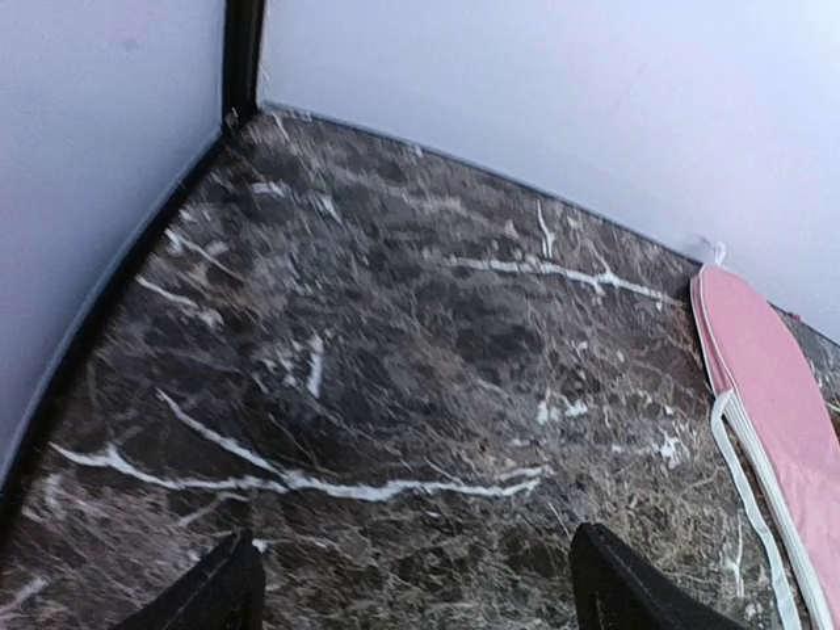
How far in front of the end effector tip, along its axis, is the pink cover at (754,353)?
Approximately 252 millimetres
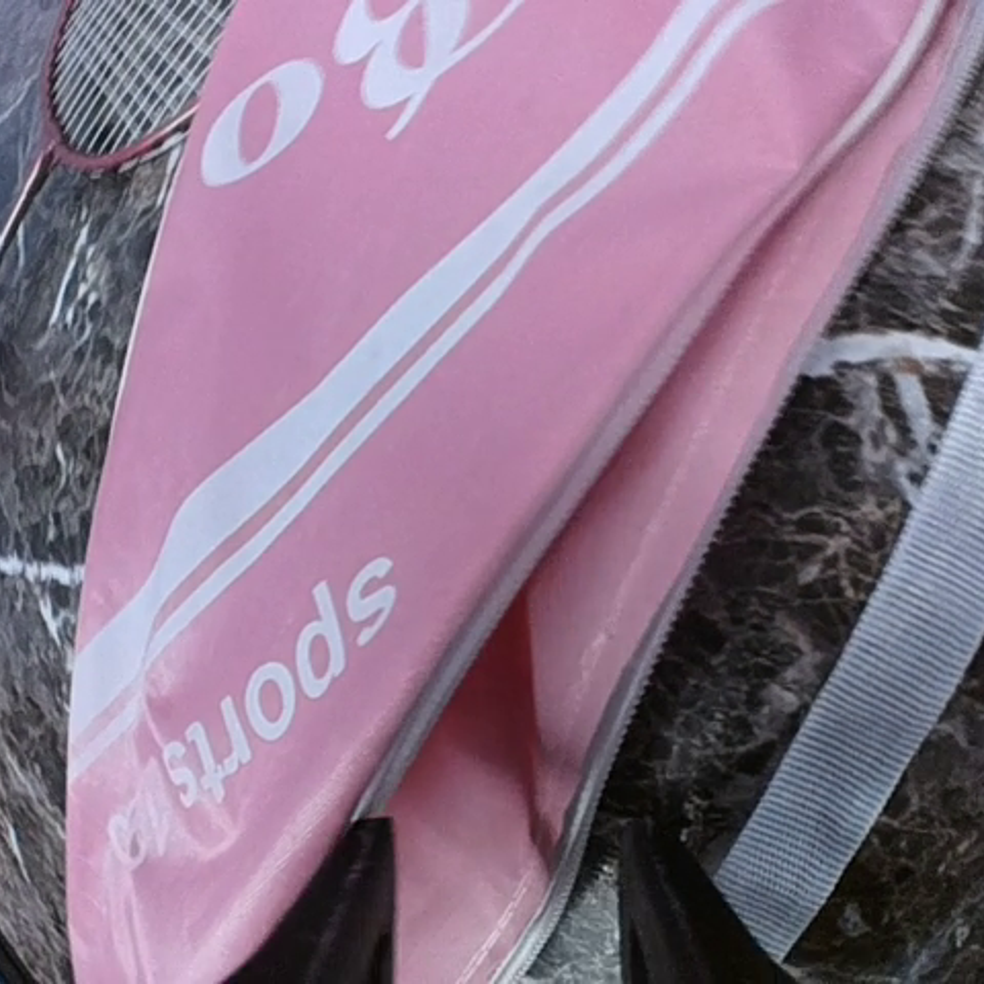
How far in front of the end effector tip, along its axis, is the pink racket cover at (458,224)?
Approximately 59 millimetres
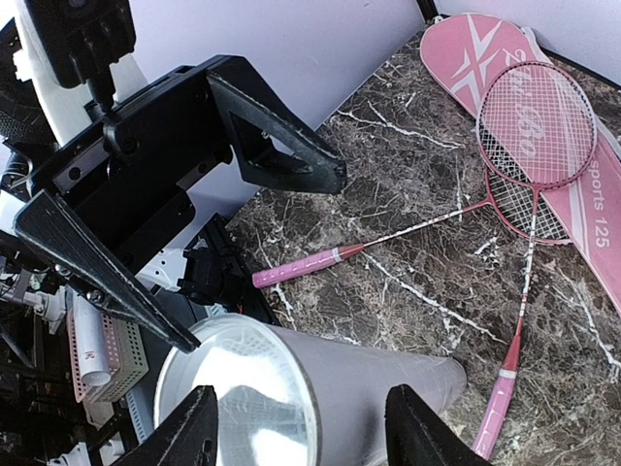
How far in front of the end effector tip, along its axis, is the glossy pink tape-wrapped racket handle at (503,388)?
Approximately 145 millimetres
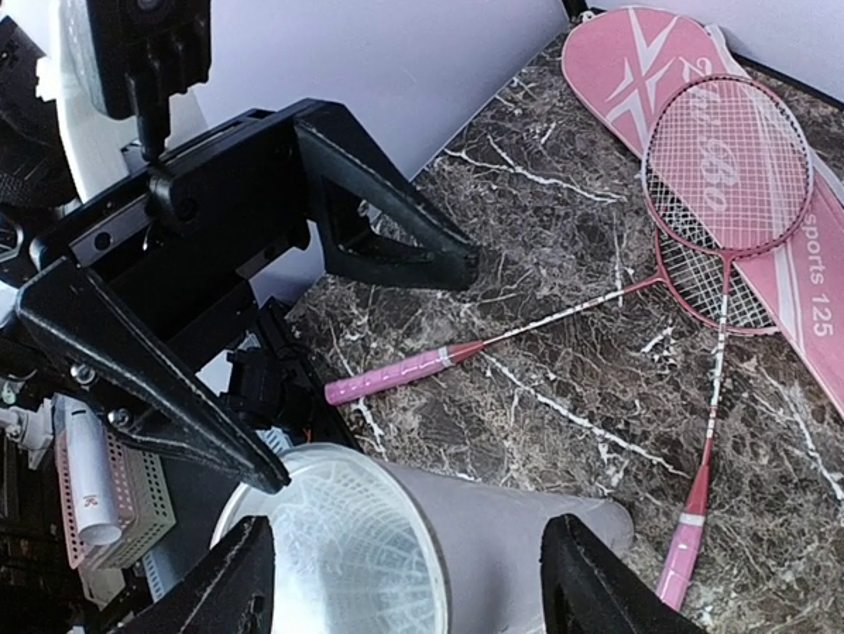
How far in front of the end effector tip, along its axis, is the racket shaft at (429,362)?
Approximately 392 millimetres
